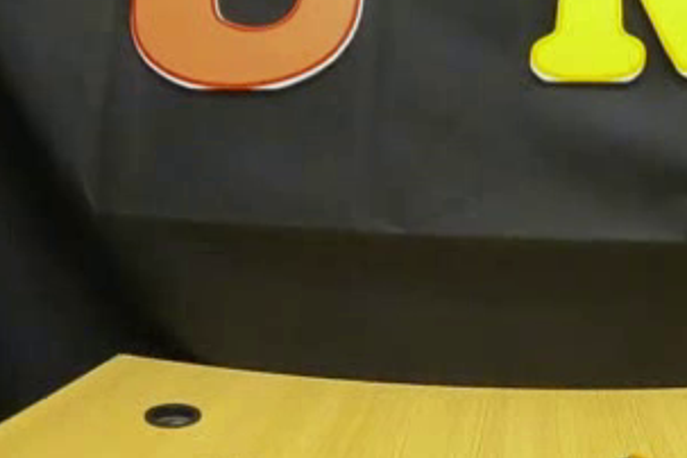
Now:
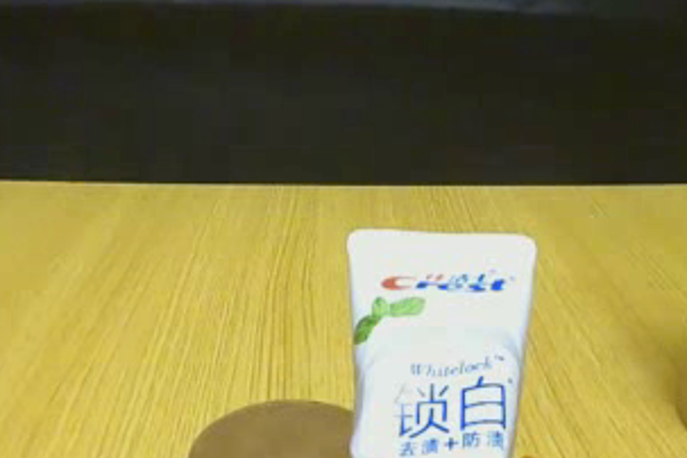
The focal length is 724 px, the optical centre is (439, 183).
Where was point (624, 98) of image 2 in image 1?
out of view
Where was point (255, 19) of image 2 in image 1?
[459, 243]
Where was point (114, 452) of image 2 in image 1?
out of view
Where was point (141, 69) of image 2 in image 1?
[357, 282]
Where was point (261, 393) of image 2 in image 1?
out of view
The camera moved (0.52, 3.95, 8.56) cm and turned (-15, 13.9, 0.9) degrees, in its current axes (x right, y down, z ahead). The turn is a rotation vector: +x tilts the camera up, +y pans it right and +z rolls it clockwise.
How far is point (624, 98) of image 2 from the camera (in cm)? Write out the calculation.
Match in image 1: out of view, so can't triangulate
Estimated depth ≈ 62.2 cm
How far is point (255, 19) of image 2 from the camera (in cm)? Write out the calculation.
Match in image 1: (459, 243)
Lens distortion: too large to triangulate
Estimated depth ≈ 54.4 cm
